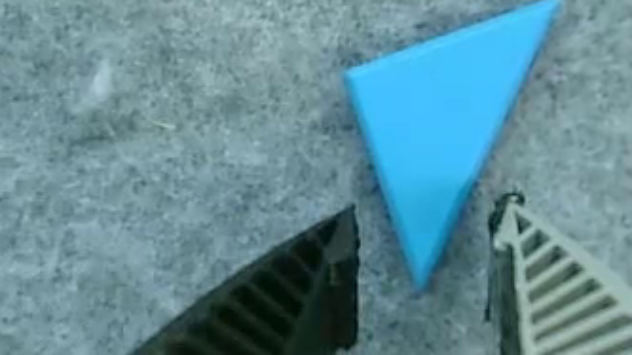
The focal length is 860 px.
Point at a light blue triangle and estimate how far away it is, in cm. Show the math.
Position in the image: (433, 101)
Endpoints: (346, 76), (490, 145)
Span in pixels = sqrt((490 - 346)^2 + (145 - 76)^2) = 160 px
Actual span: about 2.4 cm
Distance from the camera = focal length * actual span / span in pixels = 860 * 2.4 / 160 = 12.9 cm
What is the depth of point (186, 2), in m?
0.143
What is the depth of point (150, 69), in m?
0.143
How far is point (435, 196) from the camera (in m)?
0.127
